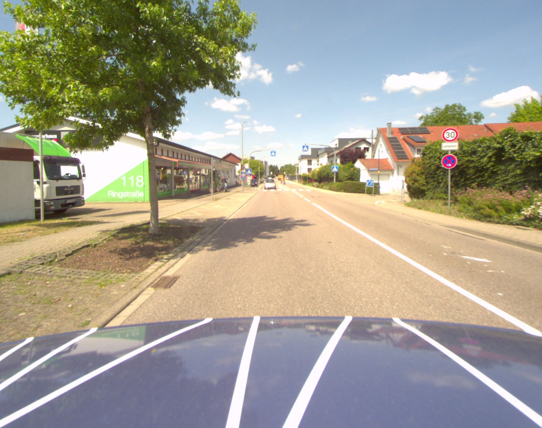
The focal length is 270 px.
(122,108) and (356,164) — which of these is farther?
(356,164)

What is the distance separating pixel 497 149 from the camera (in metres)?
10.3

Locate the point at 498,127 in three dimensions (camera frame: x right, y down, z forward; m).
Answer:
(27.44, -10.58, 33.37)

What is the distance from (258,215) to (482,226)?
830 centimetres

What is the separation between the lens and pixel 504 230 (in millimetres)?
8877

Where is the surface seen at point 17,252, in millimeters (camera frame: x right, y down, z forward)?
(-5400, 806, 5627)

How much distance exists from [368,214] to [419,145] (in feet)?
73.4

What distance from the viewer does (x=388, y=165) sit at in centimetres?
3281

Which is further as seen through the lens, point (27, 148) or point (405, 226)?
point (27, 148)

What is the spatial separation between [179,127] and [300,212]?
7.42 m

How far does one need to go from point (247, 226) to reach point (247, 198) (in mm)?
12914

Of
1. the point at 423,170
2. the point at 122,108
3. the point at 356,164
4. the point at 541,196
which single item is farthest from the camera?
the point at 356,164

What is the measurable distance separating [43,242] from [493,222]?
530 inches

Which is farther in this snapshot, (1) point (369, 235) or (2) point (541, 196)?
(2) point (541, 196)

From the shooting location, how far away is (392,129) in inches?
1366

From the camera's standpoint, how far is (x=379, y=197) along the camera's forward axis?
2594 cm

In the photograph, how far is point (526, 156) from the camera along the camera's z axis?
950 centimetres

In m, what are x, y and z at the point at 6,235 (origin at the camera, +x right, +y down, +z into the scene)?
(-6.93, 0.56, 6.84)

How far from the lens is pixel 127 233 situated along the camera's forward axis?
727 centimetres

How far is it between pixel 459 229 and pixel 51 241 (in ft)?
40.2

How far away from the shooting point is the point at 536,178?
9440 mm

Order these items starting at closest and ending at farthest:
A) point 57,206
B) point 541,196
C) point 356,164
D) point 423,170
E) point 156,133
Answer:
1. point 156,133
2. point 541,196
3. point 57,206
4. point 423,170
5. point 356,164

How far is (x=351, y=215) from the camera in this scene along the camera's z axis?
1276 centimetres
